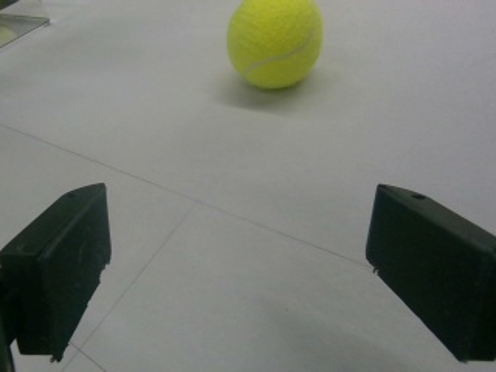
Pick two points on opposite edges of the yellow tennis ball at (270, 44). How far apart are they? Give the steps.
True span ~ 5.9 cm
Edges: (228, 44), (320, 44)
Span in pixels = 320 - 228 = 92 px
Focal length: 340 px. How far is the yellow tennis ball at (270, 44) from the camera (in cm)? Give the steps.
Depth = focal length * true span / span in pixels = 340 * 5.9 / 92 = 21.8 cm
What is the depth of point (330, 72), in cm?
25.6
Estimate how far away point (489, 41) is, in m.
0.245
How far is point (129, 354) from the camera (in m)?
0.140
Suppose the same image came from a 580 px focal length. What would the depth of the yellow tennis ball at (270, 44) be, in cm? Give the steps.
Depth = focal length * true span / span in pixels = 580 * 5.9 / 92 = 37.2 cm
